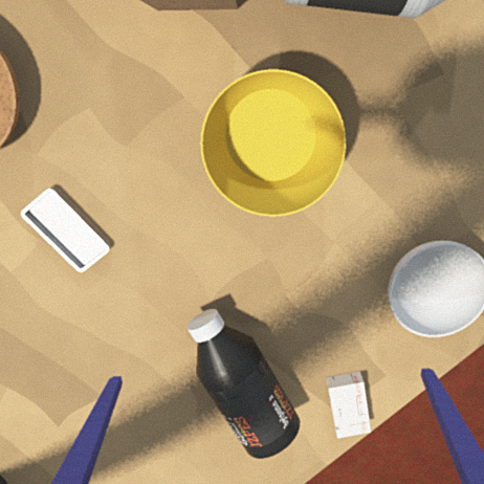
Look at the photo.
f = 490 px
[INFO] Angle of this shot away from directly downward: 20°
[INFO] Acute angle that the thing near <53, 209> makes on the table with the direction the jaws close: 53°
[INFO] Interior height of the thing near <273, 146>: 0.055 m
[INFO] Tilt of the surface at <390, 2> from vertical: 34°
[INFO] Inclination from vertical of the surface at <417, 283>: 90°
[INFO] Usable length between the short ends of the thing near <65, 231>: 0.066 m
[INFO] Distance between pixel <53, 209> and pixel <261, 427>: 0.265 m
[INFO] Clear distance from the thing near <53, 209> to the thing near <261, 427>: 0.095 m
